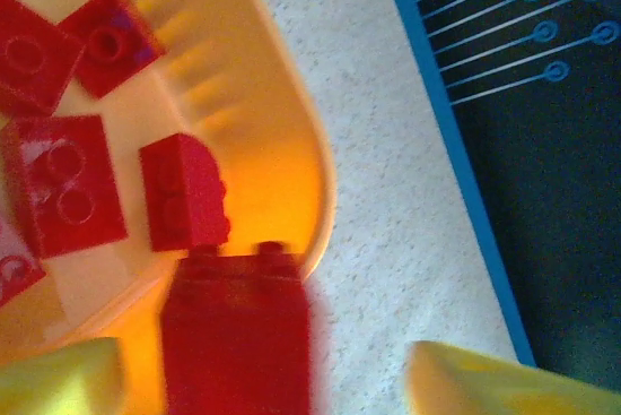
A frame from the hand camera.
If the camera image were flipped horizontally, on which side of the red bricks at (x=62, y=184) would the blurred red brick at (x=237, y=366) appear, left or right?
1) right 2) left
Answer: 2
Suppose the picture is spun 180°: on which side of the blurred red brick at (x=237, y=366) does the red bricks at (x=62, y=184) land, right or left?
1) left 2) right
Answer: 2
